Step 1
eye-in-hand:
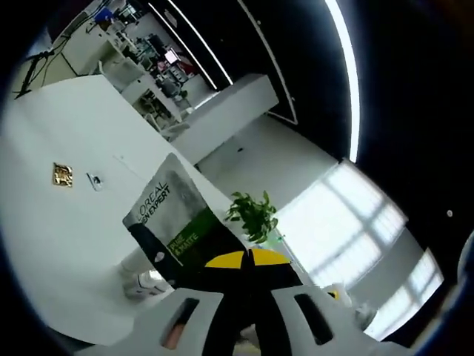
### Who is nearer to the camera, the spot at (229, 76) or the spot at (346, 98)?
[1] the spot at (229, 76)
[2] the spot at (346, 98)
2

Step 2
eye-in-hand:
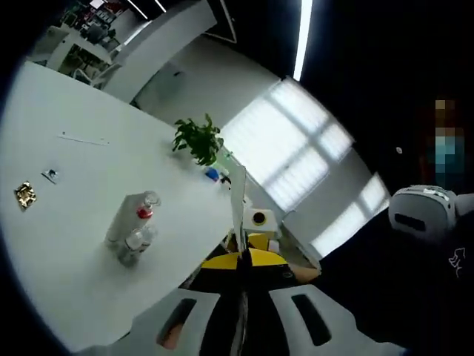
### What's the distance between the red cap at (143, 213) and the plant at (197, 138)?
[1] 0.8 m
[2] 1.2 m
1

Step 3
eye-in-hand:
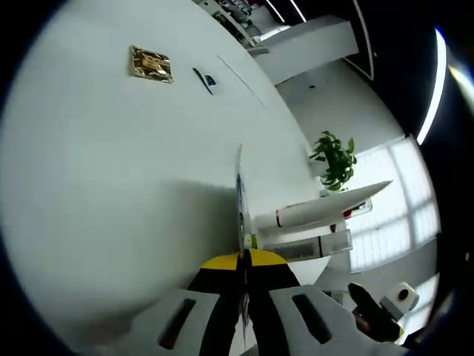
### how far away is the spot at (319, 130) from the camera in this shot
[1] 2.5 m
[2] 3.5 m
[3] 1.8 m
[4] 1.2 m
1

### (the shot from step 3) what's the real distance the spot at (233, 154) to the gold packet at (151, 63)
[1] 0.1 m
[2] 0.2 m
2

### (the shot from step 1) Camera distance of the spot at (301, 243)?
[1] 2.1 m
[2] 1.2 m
1

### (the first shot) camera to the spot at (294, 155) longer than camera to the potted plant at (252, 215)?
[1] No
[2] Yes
2

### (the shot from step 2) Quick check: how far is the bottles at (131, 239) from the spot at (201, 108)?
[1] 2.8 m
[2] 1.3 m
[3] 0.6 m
1

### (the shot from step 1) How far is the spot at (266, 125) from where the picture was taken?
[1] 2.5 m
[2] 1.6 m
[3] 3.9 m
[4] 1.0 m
3

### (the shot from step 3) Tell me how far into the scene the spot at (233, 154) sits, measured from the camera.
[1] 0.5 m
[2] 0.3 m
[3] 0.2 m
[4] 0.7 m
3

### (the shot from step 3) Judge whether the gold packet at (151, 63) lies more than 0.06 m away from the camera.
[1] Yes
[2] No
1

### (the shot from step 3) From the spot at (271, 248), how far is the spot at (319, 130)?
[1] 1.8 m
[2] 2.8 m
2

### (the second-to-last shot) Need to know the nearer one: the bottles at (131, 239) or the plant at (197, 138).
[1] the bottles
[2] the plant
1

